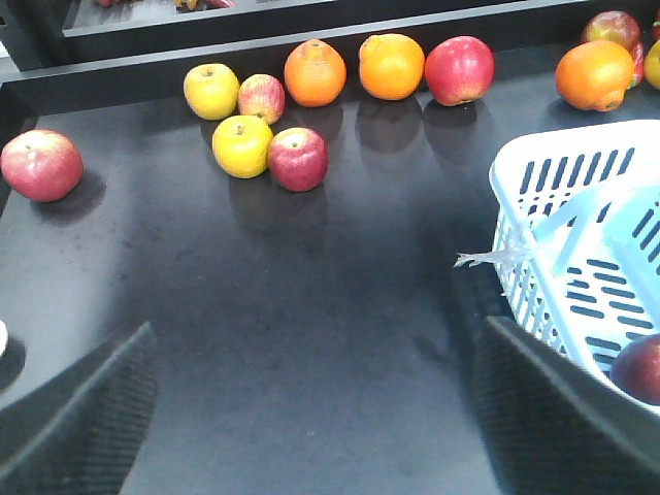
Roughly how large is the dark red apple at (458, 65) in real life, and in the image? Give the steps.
Physical span ≈ 8.7 cm
Endpoints: (446, 40), (475, 99)
Span in pixels = √((475 - 446)² + (99 - 40)²) = 66 px
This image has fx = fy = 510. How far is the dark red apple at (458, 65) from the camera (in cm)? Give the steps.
Distance from the camera = focal length × physical span / span in pixels = 510 × 8.7 / 66 = 67.2 cm
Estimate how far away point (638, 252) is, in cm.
53.1
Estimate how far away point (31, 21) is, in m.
0.74
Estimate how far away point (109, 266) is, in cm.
60.1
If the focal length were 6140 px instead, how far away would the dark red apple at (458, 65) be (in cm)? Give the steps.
Distance from the camera = focal length × physical span / span in pixels = 6140 × 8.7 / 66 = 809.4 cm
